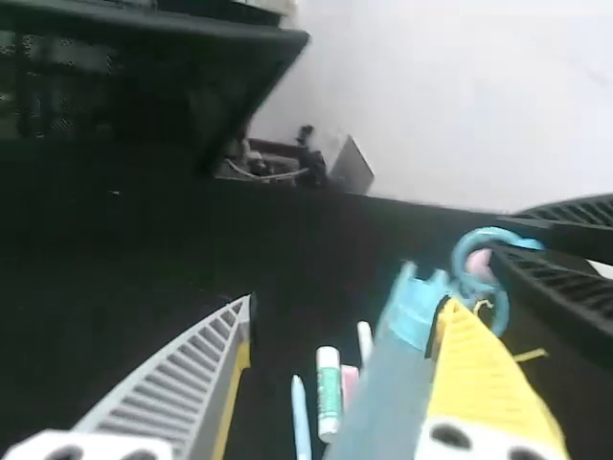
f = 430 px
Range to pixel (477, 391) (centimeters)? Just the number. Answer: 8.9
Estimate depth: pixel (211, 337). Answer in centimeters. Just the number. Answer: 10.6
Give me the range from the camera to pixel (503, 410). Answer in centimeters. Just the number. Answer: 8.4
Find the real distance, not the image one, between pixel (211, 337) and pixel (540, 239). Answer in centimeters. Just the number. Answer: 12.1
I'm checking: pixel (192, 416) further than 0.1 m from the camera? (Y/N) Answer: N
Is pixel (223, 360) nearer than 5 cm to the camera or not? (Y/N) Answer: N
